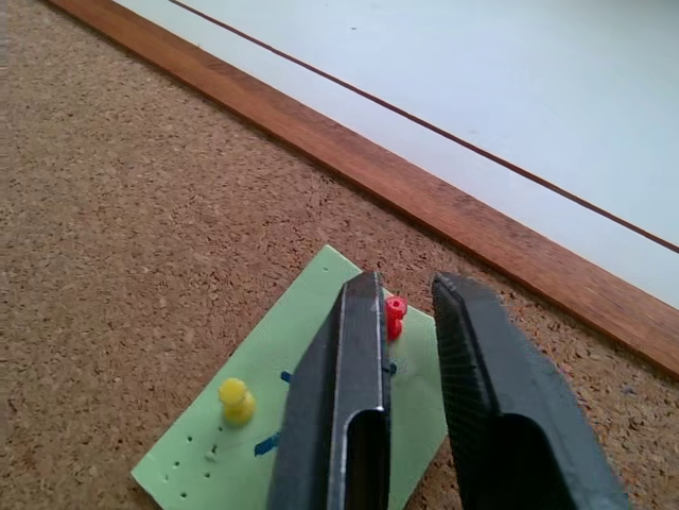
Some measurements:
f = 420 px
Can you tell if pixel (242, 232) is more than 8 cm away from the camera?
Yes.
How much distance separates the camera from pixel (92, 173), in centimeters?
About 14.3 cm.
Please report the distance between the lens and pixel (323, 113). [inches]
Close to 6.7 in.
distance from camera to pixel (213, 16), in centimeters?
21.3 cm from the camera.
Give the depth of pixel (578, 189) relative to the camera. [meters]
0.149 m.
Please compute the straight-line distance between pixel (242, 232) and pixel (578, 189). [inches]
It's about 4.7 in.
